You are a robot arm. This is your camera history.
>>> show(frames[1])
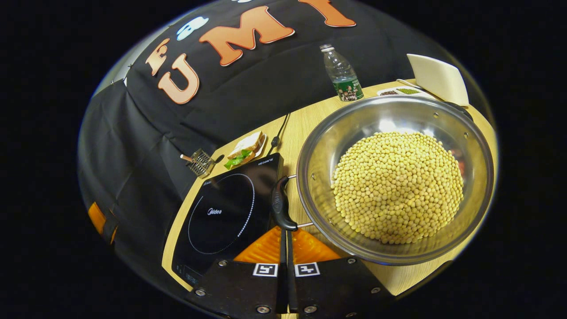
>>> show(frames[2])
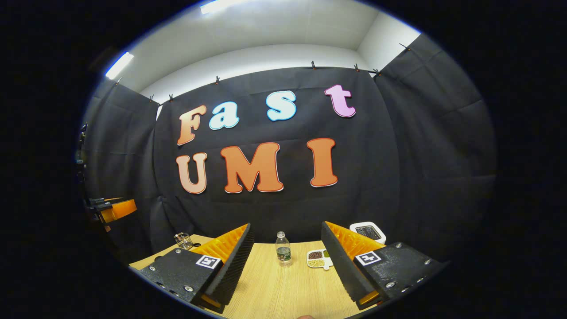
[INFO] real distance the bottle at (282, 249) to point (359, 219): 55 cm
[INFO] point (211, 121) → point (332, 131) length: 78 cm
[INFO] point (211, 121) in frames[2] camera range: 83 cm
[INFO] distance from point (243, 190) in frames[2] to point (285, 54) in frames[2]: 140 cm
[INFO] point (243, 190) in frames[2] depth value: 79 cm
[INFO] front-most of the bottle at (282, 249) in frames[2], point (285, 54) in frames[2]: the bottle at (282, 249) in frames[2]
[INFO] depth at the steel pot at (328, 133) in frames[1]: 21 cm
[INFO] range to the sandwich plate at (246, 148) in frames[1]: 35 cm
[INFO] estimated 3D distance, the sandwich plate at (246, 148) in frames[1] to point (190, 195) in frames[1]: 33 cm
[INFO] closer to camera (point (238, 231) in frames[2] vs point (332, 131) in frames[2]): point (238, 231) in frames[2]
